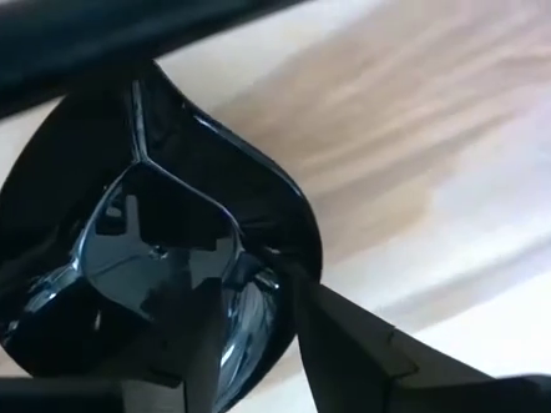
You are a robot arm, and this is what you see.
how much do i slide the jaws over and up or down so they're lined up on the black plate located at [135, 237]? left: 3.4 centimeters; up: 1.7 centimeters
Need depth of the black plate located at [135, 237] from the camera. 10.7 centimeters
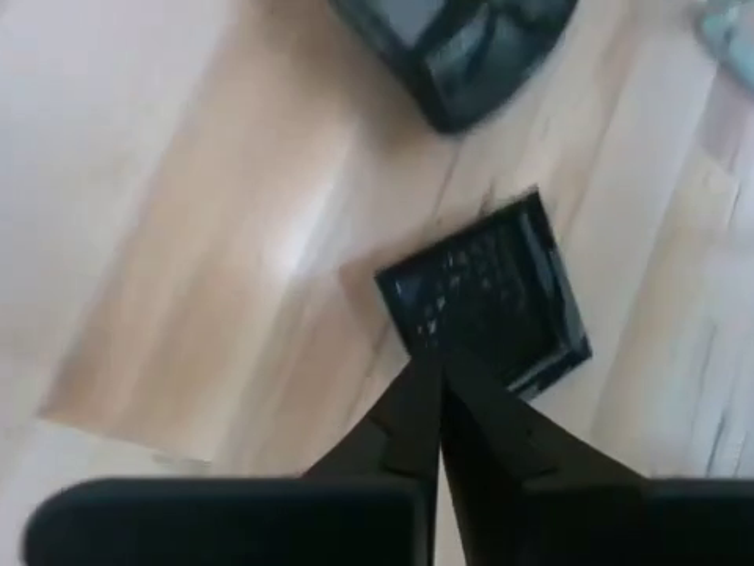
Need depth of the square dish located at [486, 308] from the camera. 16.9 centimeters
